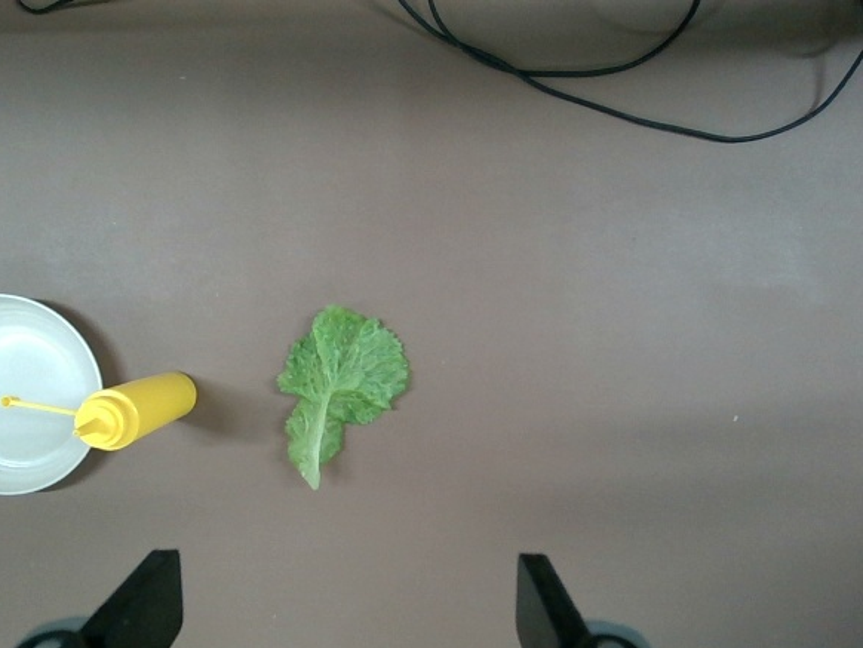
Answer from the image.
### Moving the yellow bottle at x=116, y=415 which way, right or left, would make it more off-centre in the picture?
left

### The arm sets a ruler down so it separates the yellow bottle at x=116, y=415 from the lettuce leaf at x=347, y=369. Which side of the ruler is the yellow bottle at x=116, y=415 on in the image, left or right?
left

